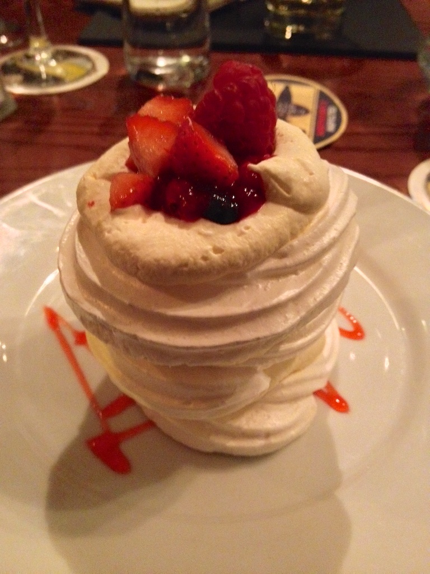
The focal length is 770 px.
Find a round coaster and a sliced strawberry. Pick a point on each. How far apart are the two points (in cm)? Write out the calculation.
Round coaster: at (309, 107), depth ≈ 39.3 cm
Sliced strawberry: at (201, 157), depth ≈ 20.4 cm
Gap across the image ≈ 7.7 cm
Depth gap = 39.3 - 20.4 = 18.9 cm
Straight-line distance = sqrt(gap across the image^2 + depth gap^2) = sqrt(7.7^2 + 18.9^2) = 20.4 cm
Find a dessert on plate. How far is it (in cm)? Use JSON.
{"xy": [213, 265], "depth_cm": 19.9}
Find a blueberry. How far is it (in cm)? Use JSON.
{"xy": [221, 209], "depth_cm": 20.6}
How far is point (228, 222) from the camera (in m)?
0.206
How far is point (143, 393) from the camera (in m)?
0.229
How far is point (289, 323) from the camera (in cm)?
20.7
